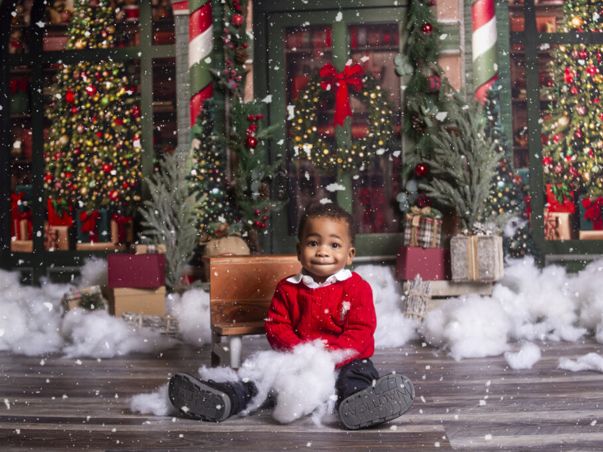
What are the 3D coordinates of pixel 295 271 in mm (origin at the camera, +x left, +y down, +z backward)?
(32, 244, -3167)

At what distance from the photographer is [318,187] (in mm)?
5662

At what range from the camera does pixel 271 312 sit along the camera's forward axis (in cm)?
277

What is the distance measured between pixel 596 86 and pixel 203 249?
4.04 metres

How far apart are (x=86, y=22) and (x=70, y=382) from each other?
399cm

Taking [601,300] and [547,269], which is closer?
[601,300]

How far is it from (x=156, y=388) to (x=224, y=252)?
6.78 feet

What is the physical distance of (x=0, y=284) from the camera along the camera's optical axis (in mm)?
5265

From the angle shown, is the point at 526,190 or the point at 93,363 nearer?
the point at 93,363

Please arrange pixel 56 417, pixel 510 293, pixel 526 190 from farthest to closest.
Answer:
1. pixel 526 190
2. pixel 510 293
3. pixel 56 417

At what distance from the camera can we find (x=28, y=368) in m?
3.58

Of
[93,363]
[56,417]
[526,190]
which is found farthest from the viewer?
[526,190]

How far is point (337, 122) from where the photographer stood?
5.59m

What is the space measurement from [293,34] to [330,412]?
4156 mm

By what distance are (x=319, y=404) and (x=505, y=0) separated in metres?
4.69

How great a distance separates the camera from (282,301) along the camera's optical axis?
2762mm

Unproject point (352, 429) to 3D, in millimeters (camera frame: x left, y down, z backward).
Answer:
(-204, 811, -2328)

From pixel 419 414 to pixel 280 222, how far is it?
3.35 metres

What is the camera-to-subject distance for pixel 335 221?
268 centimetres

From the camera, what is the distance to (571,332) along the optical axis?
4123 millimetres

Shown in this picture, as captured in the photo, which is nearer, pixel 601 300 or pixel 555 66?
pixel 601 300

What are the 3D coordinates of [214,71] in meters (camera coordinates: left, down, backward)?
(0.81, -1.45, -5.48)

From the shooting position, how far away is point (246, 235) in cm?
533
